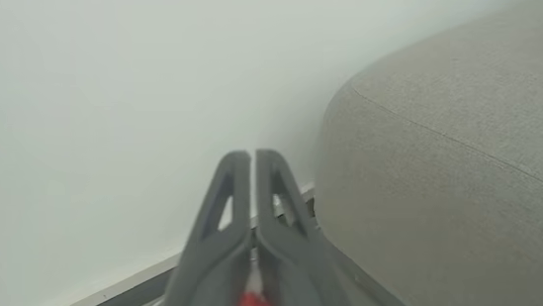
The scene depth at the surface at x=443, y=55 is 56.0 centimetres.
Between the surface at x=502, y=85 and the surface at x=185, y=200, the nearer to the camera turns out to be the surface at x=502, y=85.
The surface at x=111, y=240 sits 67.4 centimetres from the camera.
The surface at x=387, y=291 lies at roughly 65.1 centimetres from the camera.
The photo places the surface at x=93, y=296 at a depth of 69.5 centimetres.
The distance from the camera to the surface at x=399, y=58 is 59.1 centimetres.
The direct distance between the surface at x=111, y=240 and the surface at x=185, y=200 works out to 11.3 centimetres.
